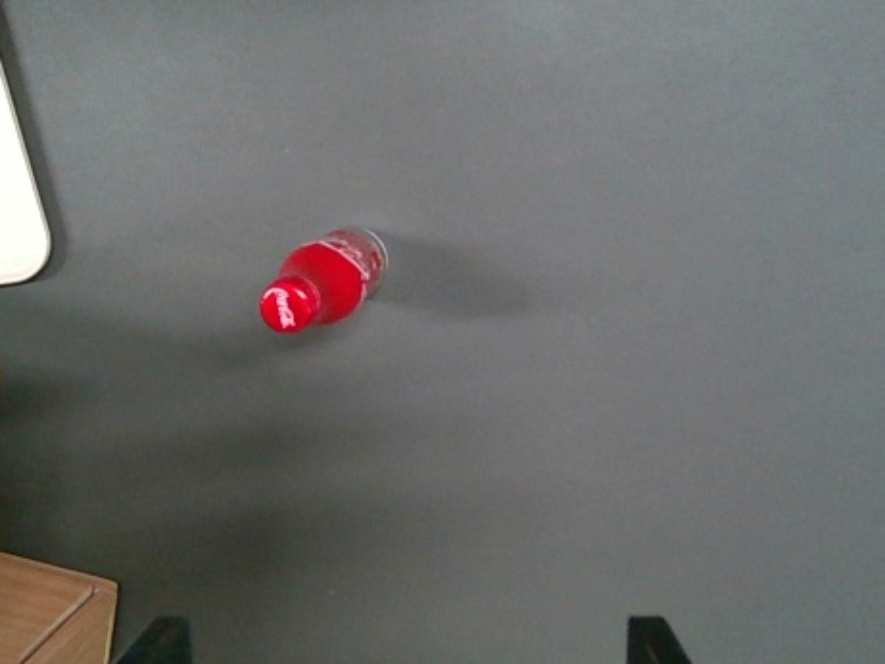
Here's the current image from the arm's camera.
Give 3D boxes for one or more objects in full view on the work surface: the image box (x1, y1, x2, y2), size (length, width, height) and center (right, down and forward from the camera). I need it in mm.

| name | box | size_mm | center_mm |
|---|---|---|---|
| red soda bottle | [259, 228, 386, 332] | [46, 41, 190] | [-65, -41, 474] |

